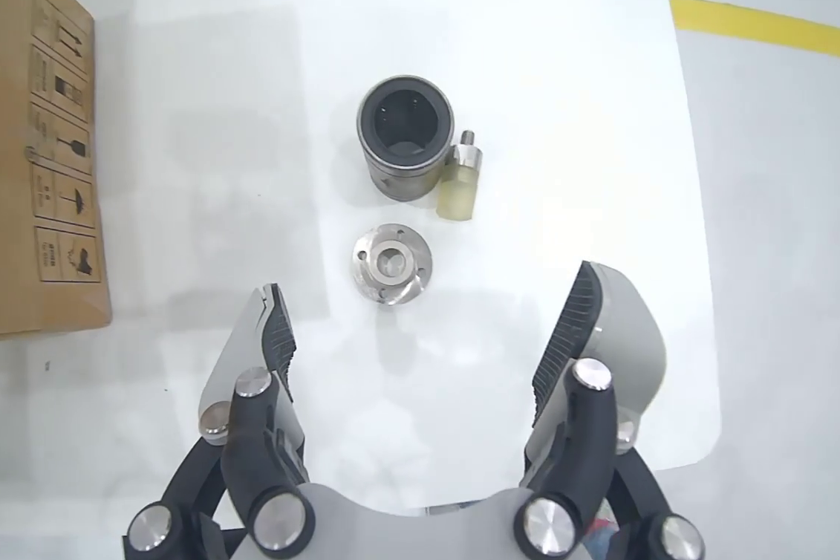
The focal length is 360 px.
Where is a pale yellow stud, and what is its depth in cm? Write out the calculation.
Location: (459, 183)
Edges: (451, 220), (467, 130)
Span in the image = √((467 − 451)² + (220 − 130)²) = 91 px
Physical span ≈ 6.6 cm
Depth = focal length × physical span ÷ span in the image = 360 × 6.6 ÷ 91 = 26.1 cm
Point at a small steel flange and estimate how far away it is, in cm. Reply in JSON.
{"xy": [392, 263], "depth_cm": 24.3}
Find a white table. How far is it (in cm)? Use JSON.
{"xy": [512, 12], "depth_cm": 27.0}
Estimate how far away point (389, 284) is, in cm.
23.7
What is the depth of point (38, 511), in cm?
24.1
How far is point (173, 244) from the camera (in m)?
0.25
